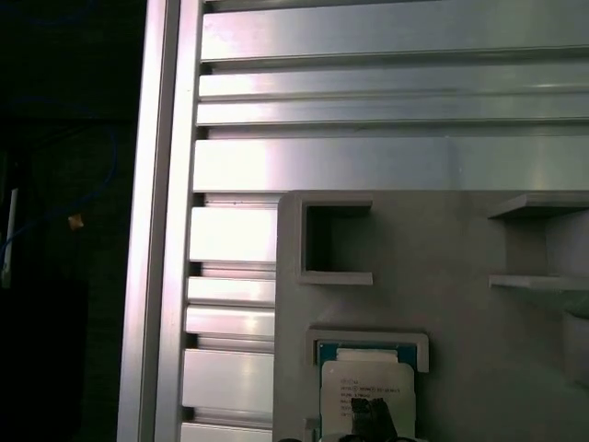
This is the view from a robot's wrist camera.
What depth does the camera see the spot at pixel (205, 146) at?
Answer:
about 20.1 cm
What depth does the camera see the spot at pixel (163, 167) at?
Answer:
about 20.4 cm
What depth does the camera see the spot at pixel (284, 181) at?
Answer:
about 19.7 cm
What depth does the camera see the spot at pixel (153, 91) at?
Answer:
about 20.9 cm
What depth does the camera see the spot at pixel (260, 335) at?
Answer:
about 19.3 cm
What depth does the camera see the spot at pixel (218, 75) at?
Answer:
about 20.4 cm
